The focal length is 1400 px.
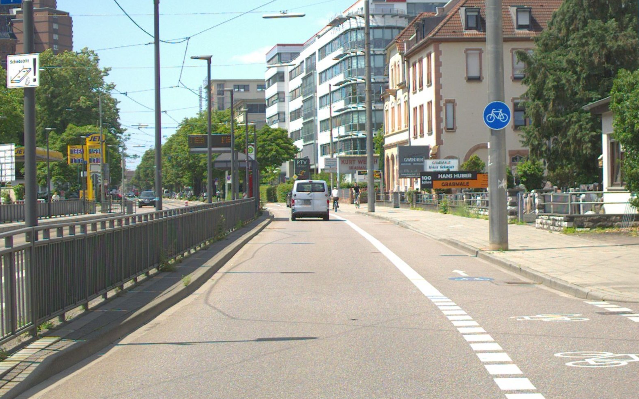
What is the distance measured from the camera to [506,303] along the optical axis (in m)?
17.4

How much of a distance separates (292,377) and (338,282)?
1128cm

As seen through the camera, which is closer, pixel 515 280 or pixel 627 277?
pixel 627 277

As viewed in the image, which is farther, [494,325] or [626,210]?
[626,210]

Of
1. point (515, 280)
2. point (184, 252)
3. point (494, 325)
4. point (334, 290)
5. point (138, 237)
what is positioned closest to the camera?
point (494, 325)

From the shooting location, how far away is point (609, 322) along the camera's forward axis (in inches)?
565

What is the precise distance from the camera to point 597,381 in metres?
10.3

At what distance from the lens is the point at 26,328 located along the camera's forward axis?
11.6m

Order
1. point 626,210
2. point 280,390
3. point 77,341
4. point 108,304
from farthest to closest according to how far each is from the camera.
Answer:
1. point 626,210
2. point 108,304
3. point 77,341
4. point 280,390

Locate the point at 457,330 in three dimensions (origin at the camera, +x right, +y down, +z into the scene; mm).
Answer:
(1356, 1285, 13770)

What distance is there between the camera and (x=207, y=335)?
45.1 feet

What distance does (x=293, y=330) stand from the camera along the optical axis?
1409cm

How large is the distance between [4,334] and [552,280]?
12460 millimetres

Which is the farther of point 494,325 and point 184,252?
point 184,252

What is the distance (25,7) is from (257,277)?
10.6m

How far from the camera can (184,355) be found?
40.2 feet

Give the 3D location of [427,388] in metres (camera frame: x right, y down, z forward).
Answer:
(0.78, 1.36, 10.09)

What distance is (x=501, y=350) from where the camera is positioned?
477 inches

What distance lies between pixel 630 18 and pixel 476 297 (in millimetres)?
38700

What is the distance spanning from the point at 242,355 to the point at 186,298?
561cm

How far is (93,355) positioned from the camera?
39.1 ft

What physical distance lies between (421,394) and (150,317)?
19.0 ft

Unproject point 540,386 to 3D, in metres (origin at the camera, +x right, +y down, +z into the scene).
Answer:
(1.59, 1.34, 10.04)
